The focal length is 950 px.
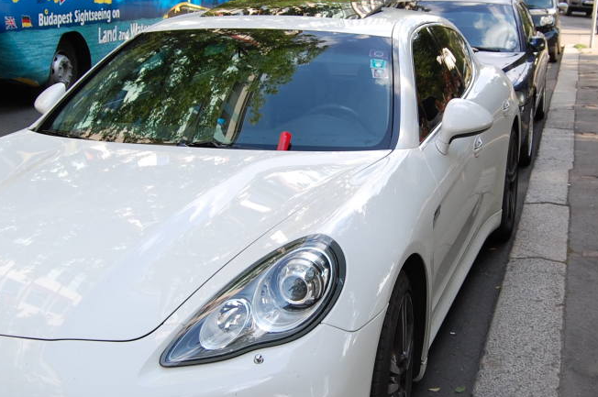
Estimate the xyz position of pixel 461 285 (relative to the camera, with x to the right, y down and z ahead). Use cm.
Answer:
(80, 43, 464)

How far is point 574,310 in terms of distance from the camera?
485cm

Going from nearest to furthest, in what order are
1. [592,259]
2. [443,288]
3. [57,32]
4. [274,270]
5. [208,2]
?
1. [274,270]
2. [443,288]
3. [592,259]
4. [57,32]
5. [208,2]

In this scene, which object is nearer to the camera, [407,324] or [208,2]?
[407,324]

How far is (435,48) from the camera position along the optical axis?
4822mm

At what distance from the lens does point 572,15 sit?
40717 mm

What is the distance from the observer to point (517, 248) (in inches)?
233

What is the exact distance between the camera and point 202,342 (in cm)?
259

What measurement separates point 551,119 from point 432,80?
694 cm

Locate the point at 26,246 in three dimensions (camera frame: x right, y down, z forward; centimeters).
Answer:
(-84, 15, 297)

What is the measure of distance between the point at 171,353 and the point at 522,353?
87.8 inches

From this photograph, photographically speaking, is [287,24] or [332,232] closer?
[332,232]

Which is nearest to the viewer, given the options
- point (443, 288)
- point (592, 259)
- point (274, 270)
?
point (274, 270)

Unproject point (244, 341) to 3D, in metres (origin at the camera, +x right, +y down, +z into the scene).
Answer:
(-0.15, 0.39, 2.59)

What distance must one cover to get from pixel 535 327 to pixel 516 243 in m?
1.48

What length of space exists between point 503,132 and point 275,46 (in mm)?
1807

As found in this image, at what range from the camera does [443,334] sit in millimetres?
4548

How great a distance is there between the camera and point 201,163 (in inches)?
139

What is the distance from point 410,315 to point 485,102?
217 centimetres

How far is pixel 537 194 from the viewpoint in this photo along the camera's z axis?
7.31 meters

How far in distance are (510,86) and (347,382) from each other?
3.85 metres

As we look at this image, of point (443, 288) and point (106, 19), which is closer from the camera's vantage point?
point (443, 288)

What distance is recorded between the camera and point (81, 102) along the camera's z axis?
429cm
